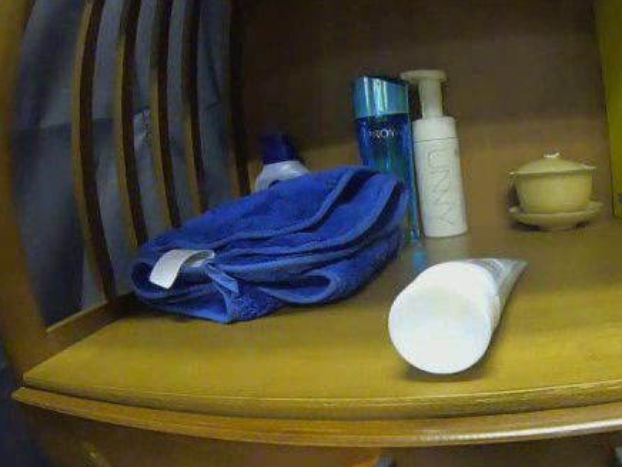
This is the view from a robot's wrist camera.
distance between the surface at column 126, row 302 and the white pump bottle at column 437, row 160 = 0.347 m.
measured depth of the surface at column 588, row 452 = 0.120 m.
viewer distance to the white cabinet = Not in the image.
